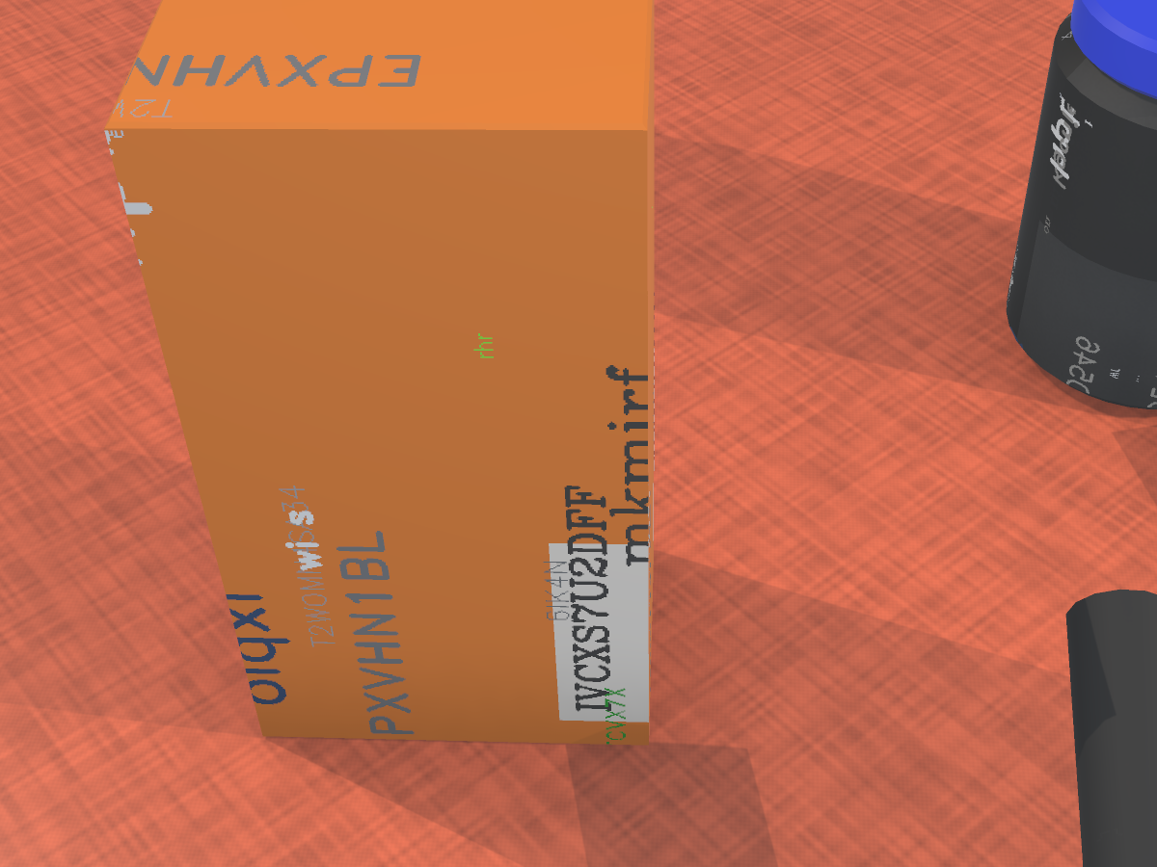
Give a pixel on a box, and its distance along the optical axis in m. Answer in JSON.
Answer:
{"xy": [412, 350], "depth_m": 0.320}

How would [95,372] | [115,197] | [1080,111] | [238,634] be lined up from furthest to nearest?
[115,197] → [95,372] → [1080,111] → [238,634]

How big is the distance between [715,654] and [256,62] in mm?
192

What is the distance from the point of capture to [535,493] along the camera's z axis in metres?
0.345

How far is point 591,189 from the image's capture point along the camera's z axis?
0.293 metres

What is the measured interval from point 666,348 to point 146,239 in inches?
8.88

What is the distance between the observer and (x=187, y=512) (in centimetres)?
46.3

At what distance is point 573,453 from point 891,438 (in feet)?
0.538

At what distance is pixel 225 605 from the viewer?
0.438 m

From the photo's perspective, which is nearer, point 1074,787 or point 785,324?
point 1074,787

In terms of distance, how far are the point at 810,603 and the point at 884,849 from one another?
0.238 ft

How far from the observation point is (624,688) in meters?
0.387

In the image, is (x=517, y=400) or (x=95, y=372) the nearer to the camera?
(x=517, y=400)

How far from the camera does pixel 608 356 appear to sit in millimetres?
319

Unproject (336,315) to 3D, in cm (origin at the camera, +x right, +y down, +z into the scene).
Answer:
(-4.5, -2.2, 31.5)

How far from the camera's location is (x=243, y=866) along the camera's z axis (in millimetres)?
382

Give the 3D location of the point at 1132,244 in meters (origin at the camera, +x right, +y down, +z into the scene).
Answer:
(0.142, -0.049, 0.440)

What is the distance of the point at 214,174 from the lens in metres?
0.295
